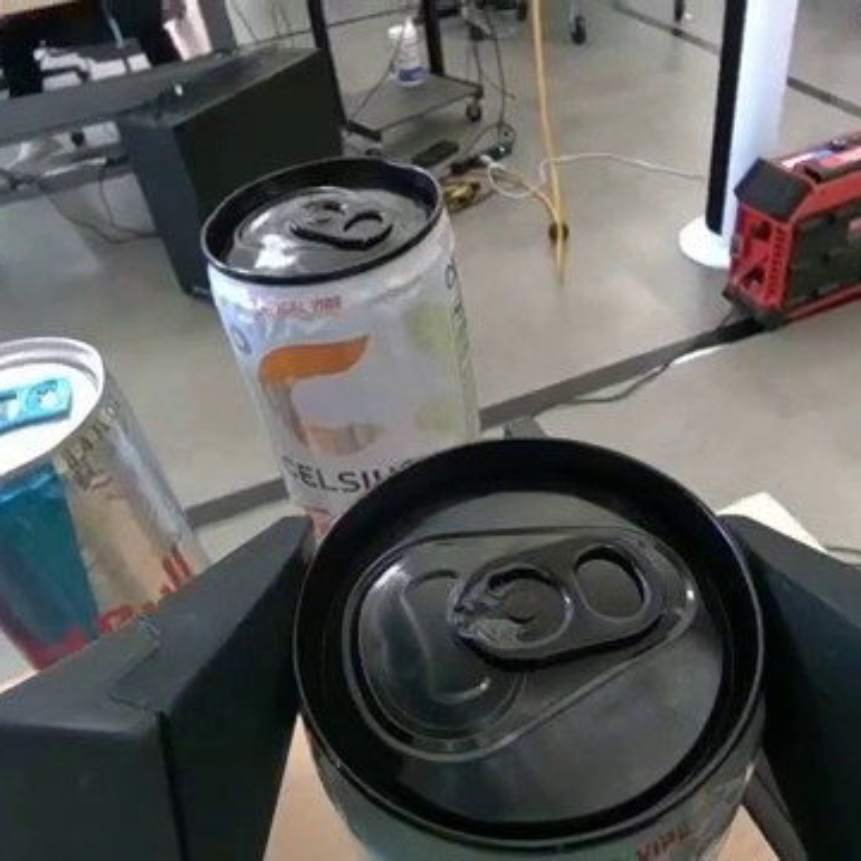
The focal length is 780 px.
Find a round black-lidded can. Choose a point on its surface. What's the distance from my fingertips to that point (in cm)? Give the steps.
Where the fingertips would meet: at (539, 561), depth ≈ 10.9 cm
Round black-lidded can: at (529, 623), depth ≈ 8.8 cm
Forward = object depth − fingertip depth = 8.8 − 10.9 = -2.1 cm
Right of the fingertips ≈ -0.3 cm
Down from the fingertips ≈ 0.3 cm
Distance = √(forward² + right² + down²) = √((-2.1)² + (-0.3)² + 0.3²) = 2.1 cm
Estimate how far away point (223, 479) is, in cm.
168.8
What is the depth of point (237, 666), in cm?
7.4
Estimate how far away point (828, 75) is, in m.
2.98
